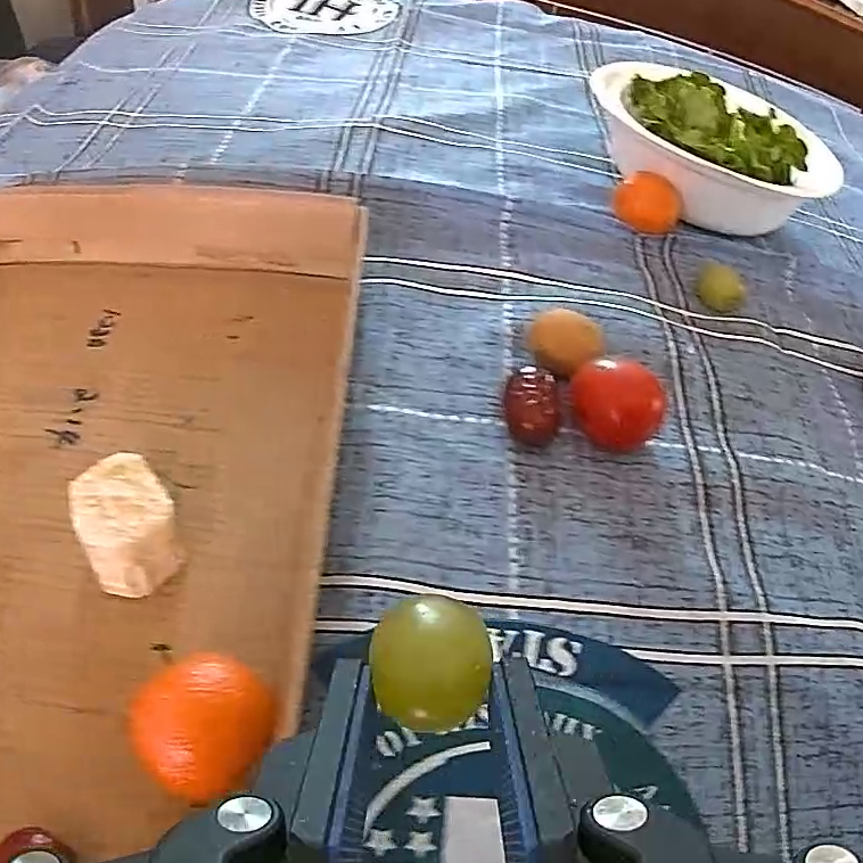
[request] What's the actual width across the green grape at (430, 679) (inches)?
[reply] 0.8
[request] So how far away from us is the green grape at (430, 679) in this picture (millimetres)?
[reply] 114
